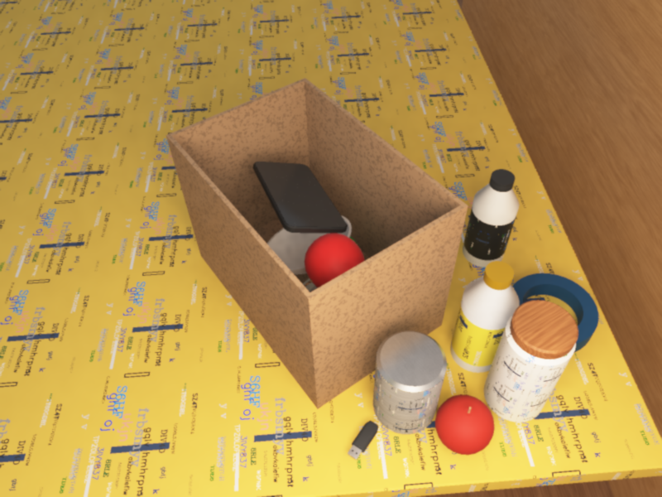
Tell me if the bottle at <491, 219> is beyond 50 cm from the camera.
a: Yes
b: No
-> a
What's the z-distance of the phone at <299, 198> from the camera?
a: 42.4 cm
b: 68.3 cm
-> b
Determine whether pixel <80, 345> is located at a distance greater than 180 cm from the camera.
a: No
b: Yes
-> a
closer to camera: pixel <565, 113> or the can at <408, 381>?
a: the can at <408, 381>
b: pixel <565, 113>
-> a
Range to pixel <435, 260>?
a: 63.3 cm
b: 101.6 cm
-> a
Distance of the jar at <530, 359> from the lens?
a: 57.4 cm
b: 83.8 cm
-> a
Let me know the depth of pixel <214, 365>.
a: 73.1 cm
b: 36.5 cm
-> a
